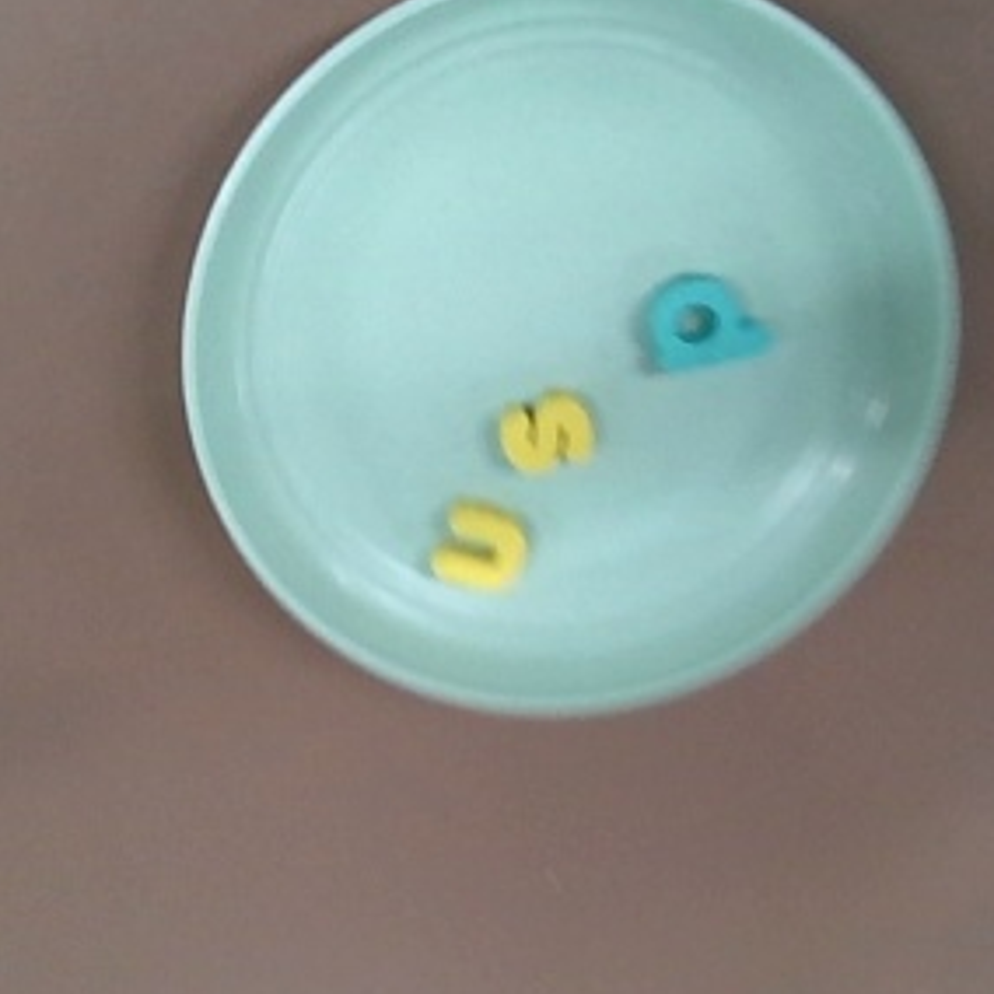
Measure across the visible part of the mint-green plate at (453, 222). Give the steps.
Real size ≈ 19.8 cm
Opposite edges: (183, 336), (957, 336)
Apparent size = 957 − 183 = 774 px
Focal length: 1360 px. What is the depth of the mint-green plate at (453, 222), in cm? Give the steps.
Depth = focal length × real size ÷ apparent size = 1360 × 19.8 ÷ 774 = 34.8 cm
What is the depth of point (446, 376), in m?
0.363
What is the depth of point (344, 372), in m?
0.357
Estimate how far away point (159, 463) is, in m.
0.369
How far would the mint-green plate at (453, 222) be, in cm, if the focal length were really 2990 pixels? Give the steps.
Depth = focal length × real size ÷ apparent size = 2990 × 19.8 ÷ 774 = 76.5 cm
